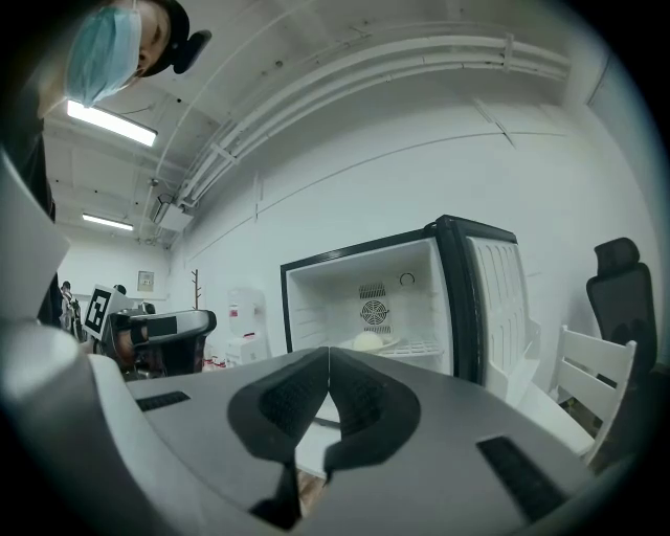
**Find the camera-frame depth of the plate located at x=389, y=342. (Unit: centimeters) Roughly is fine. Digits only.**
39

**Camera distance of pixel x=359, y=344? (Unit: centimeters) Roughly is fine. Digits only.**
39

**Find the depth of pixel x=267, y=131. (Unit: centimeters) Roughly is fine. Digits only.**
123

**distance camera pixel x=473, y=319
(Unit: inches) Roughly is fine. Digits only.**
8

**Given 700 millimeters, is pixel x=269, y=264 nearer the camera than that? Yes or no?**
no

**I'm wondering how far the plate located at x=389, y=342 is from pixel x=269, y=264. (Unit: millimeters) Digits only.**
1289

